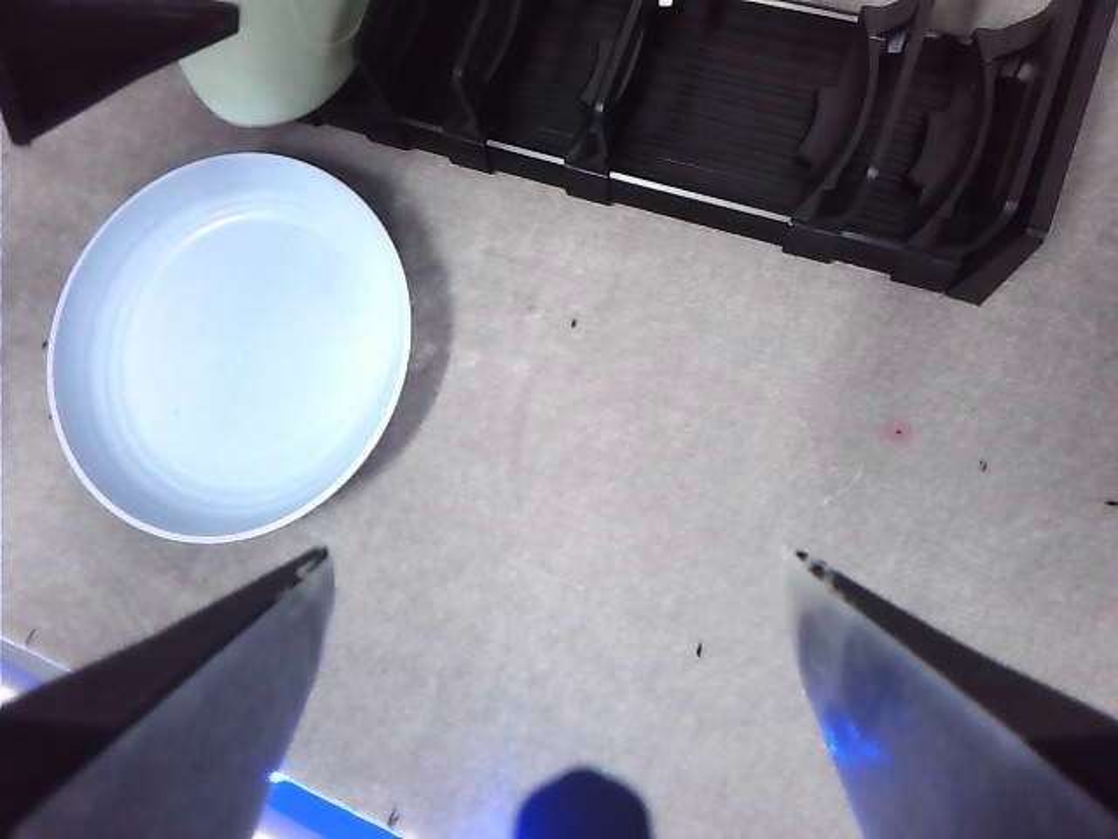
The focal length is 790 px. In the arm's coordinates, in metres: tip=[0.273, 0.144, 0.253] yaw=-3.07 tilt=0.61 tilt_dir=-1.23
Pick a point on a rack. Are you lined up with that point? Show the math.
Rack: pixel (876, 140)
Where the gripper would land if it went straight down: (660, 585)
Gap right in the picture ≈ 0.093 m
Gap up in the picture ≈ 0.181 m
Picture right, in the arm's axes = (cos(yaw), sin(yaw)) = (cos(-3.07), sin(-3.07)) = (-0.997, -0.072)
Picture up, in the arm's axes = (-sin(yaw), cos(yaw)) = (0.072, -0.997)
Move = gap right * picture right + gap up * picture up = 0.093 * (-0.997, -0.072) + 0.181 * (0.072, -0.997) = (-0.080, -0.187) m
New position = tip + move = (0.273, 0.144) + (-0.080, -0.187) = (0.193, -0.043) m
Length of the move = sqrt((-0.080)^2 + (-0.187)^2) = 0.203 m
Lined up (within 0.02 m)? 0.203 >= 0.02, so no
